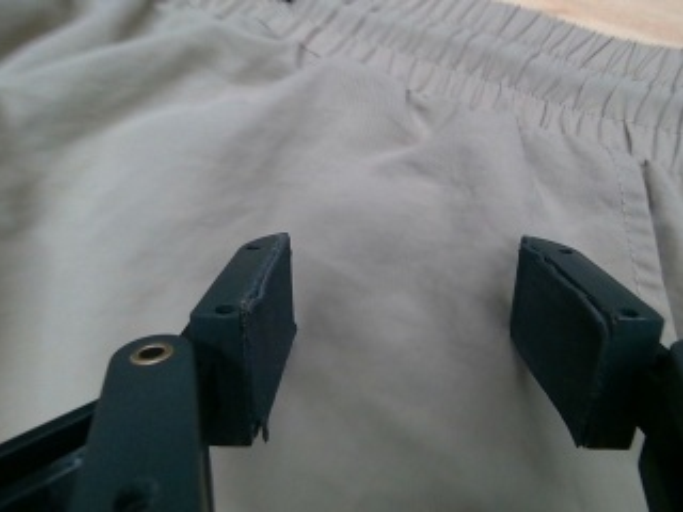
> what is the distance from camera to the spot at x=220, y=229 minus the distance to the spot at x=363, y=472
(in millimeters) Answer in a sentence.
The spot at x=220, y=229 is farther from the camera than the spot at x=363, y=472 by 53 mm.
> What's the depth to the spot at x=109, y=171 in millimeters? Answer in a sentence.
The depth of the spot at x=109, y=171 is 165 mm.
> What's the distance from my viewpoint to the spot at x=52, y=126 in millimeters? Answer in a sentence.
Seen from the camera, the spot at x=52, y=126 lies at a depth of 174 mm.
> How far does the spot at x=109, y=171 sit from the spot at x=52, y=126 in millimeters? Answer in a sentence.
The spot at x=52, y=126 and the spot at x=109, y=171 are 32 mm apart.
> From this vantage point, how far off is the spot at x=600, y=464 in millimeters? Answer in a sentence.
In this image, the depth of the spot at x=600, y=464 is roughly 96 mm.
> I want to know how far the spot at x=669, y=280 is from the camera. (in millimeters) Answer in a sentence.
The estimated depth of the spot at x=669, y=280 from the camera is 137 mm.
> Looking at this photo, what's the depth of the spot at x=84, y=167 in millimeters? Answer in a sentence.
The spot at x=84, y=167 has a depth from the camera of 168 mm.
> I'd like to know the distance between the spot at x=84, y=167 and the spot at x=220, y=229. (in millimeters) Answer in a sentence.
The distance of the spot at x=84, y=167 from the spot at x=220, y=229 is about 60 mm.
